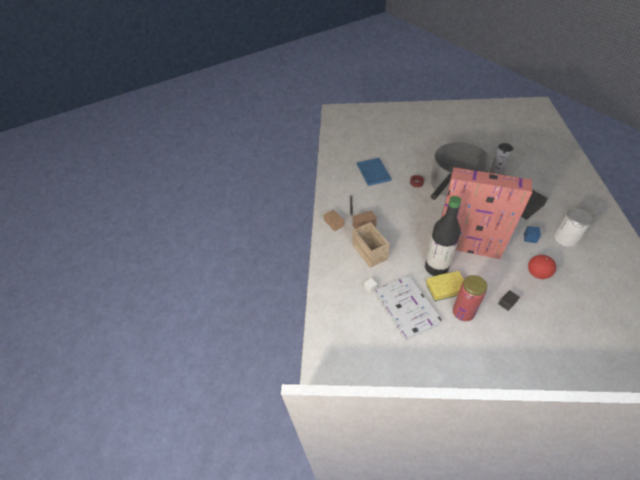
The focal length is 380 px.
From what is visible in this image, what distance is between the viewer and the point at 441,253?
1.133m

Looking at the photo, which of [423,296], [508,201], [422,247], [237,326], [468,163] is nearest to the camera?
[508,201]

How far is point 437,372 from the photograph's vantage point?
102.4 centimetres

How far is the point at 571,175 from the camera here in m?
1.484

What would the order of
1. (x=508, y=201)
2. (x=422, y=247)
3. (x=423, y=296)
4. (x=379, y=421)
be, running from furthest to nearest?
1. (x=422, y=247)
2. (x=423, y=296)
3. (x=508, y=201)
4. (x=379, y=421)

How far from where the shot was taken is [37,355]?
6.630 ft

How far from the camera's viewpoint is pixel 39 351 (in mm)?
2035

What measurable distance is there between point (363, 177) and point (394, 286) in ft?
1.771

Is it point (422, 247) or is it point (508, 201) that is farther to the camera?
point (422, 247)

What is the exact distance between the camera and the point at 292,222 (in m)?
2.529

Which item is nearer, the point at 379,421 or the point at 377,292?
the point at 379,421

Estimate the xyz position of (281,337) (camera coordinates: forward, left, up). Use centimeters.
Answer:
(199.8, 20.0, -50.6)

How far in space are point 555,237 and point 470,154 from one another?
436 millimetres

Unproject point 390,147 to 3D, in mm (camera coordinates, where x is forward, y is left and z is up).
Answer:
(1671, -306, 401)

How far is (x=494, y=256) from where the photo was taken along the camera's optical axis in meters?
1.246

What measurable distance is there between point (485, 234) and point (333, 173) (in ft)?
2.147

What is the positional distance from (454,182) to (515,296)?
1.251 feet

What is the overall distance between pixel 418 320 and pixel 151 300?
1662 millimetres

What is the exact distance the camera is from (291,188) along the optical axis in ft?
9.012

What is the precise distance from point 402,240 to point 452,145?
1.510 ft

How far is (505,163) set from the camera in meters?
1.438

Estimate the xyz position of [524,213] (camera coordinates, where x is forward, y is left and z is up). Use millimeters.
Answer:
(1342, -713, 92)

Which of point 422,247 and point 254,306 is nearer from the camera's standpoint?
point 422,247
